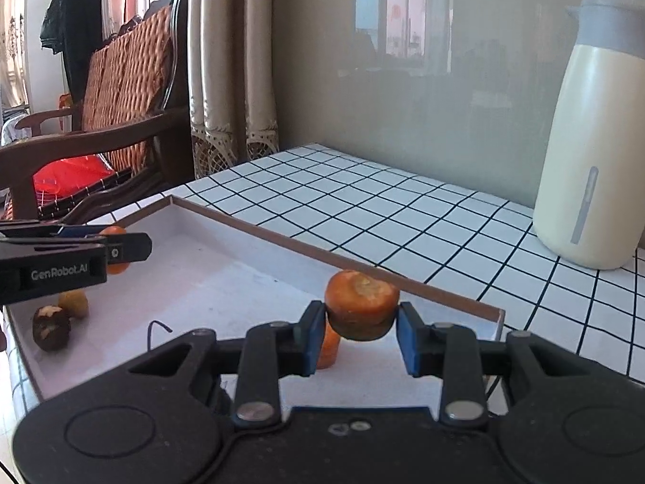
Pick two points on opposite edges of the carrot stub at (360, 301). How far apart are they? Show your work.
Real span ≈ 2.9 cm
Edges: (350, 339), (368, 275)
Span in the image = √((368 - 350)² + (339 - 275)²) = 66 px
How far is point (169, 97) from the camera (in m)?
0.703
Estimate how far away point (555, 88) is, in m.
0.372
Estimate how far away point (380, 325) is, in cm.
14.1
